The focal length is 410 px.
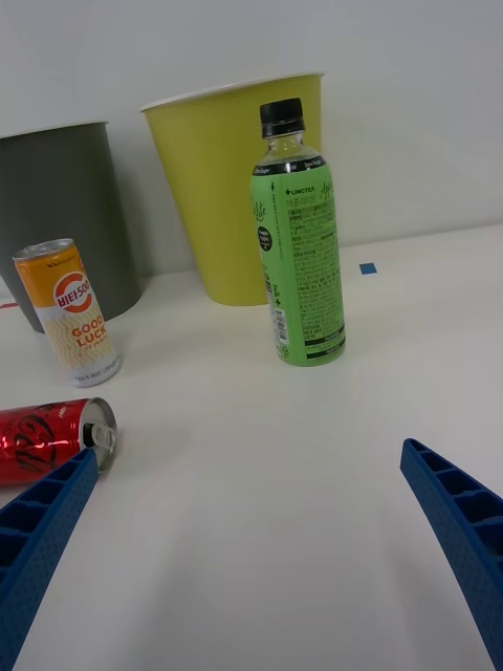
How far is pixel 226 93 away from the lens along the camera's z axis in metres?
0.37

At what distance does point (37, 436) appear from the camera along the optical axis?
0.26 metres

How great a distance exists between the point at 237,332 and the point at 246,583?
272 mm

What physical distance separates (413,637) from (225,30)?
2.014 feet

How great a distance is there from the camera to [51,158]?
437 millimetres

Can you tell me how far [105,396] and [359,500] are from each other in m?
0.25

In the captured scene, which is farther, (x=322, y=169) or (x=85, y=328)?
(x=85, y=328)

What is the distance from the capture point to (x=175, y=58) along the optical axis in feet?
1.71

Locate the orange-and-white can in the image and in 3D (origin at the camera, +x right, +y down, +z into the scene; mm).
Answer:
(67,312), at (-161, -21, 362)

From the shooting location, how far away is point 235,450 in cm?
28.8

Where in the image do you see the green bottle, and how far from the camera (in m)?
(298, 245), 0.308 m

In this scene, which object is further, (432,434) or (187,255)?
(187,255)

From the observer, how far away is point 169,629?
191mm

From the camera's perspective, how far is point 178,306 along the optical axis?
21.30 inches

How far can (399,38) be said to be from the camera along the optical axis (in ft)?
1.64

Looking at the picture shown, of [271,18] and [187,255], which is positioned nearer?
[271,18]

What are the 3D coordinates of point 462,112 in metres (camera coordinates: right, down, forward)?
(0.280, -0.295, 0.537)

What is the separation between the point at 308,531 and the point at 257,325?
257 millimetres

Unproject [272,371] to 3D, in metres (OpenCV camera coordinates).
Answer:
(0.020, 0.031, 0.367)
